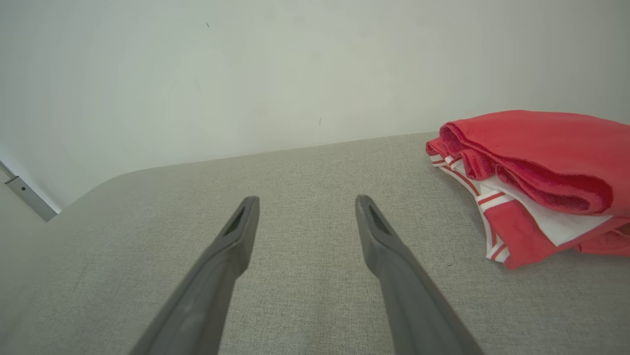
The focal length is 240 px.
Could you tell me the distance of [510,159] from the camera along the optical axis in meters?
0.186

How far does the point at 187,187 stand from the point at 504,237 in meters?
0.420

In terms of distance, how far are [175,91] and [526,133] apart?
64.9cm

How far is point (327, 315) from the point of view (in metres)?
0.188

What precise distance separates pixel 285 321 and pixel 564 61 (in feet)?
2.068

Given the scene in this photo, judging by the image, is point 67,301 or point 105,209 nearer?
point 67,301

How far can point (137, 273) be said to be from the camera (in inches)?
10.52

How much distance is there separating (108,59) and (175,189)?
1.339 feet

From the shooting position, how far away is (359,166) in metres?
0.337

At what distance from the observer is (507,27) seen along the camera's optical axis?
0.405 m

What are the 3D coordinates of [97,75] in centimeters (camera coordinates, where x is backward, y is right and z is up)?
(-56.3, -52.3, 29.1)

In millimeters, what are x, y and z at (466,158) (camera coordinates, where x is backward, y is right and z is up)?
(-213, 134, 34)

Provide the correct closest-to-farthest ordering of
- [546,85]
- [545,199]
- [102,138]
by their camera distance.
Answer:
[545,199]
[546,85]
[102,138]

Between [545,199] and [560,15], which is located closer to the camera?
[545,199]

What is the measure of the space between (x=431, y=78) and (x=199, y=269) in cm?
54.0

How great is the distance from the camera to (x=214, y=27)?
0.474 meters

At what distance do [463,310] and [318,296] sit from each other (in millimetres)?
107

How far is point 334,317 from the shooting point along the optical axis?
186 mm

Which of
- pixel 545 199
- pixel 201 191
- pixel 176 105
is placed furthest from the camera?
pixel 176 105

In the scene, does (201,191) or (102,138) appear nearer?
(201,191)

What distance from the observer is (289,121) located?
56.3 cm

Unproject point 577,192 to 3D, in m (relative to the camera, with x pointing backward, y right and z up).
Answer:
(-0.141, 0.160, 0.003)

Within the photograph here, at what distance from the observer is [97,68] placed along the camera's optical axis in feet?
1.812
